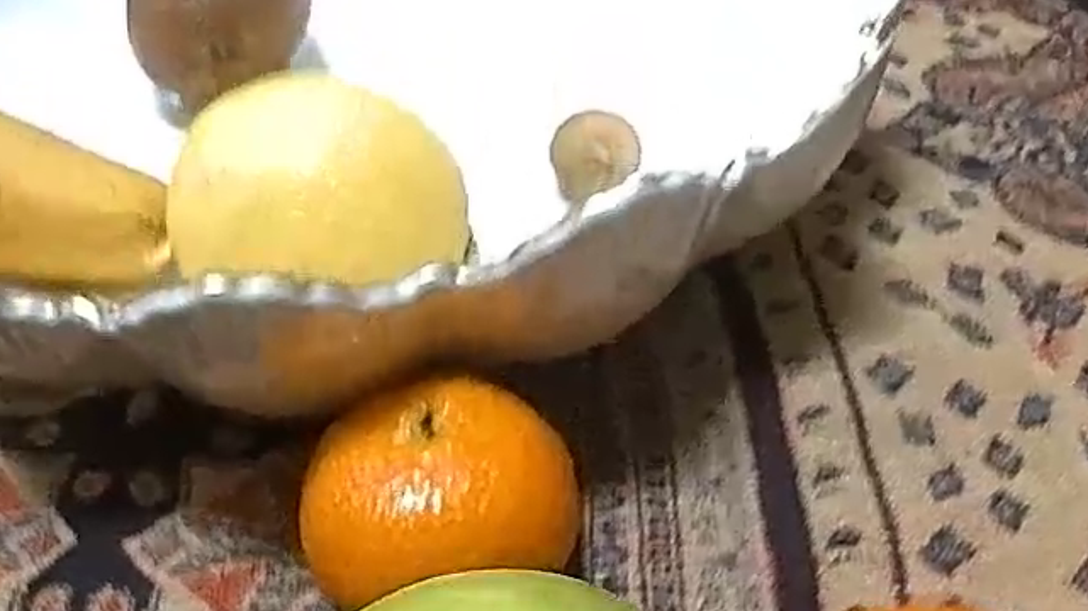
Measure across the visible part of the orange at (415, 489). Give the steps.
Actual size ≈ 4.6 cm
Edge pixels: (295, 514), (573, 458)
Size in the image = √((573 - 295)² + (514 - 458)²) = 284 px
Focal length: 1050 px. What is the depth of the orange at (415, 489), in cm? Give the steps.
Distance from the camera = focal length · actual size / size in the image = 1050 · 4.6 / 284 = 17.0 cm
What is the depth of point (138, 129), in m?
0.29
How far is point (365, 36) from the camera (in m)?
0.32
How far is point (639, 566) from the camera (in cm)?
18.5
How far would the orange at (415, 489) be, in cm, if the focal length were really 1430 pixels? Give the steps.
Distance from the camera = focal length · actual size / size in the image = 1430 · 4.6 / 284 = 23.2 cm
